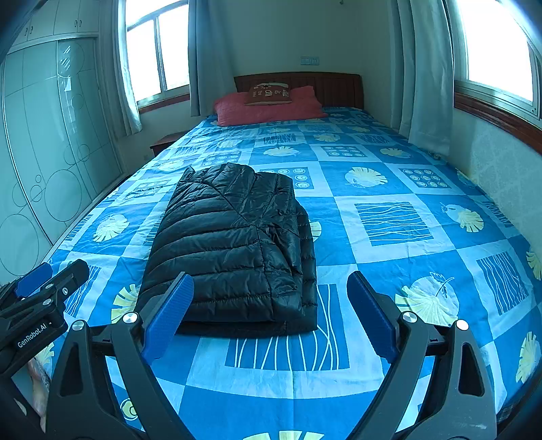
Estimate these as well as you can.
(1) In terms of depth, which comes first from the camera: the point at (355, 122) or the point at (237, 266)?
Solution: Between the point at (355, 122) and the point at (237, 266), the one more in the foreground is the point at (237, 266).
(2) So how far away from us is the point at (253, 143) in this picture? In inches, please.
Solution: From the lens, the point at (253, 143) is about 37.4 inches away.
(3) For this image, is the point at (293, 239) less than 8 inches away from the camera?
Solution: No
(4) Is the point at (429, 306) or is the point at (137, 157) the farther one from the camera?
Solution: Checking the point at (429, 306) against the point at (137, 157), the farther from the camera turns out to be the point at (137, 157).
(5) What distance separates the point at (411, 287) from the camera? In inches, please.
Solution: The distance between the lens and the point at (411, 287) is 10.9 inches.
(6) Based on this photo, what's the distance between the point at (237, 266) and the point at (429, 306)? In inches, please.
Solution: The point at (429, 306) lies at a distance from the point at (237, 266) of about 12.2 inches.
